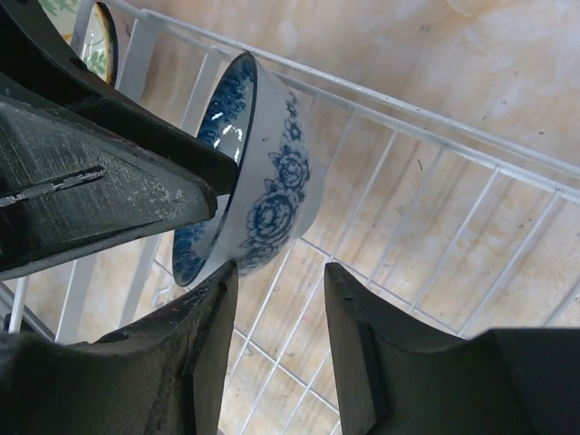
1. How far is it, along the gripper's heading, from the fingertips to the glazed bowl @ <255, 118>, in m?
Roughly 0.030 m ahead of the tips.
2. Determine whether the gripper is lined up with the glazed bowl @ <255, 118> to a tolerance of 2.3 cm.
no
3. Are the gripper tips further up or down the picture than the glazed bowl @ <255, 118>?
The gripper tips are further down in the picture.
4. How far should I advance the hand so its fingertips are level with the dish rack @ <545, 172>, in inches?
Roughly 2.5 in ahead of the tips.
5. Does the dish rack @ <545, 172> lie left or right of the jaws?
Going by the photo, right.
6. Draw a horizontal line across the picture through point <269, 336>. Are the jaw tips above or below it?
In the picture, the jaw tips are above point <269, 336>.
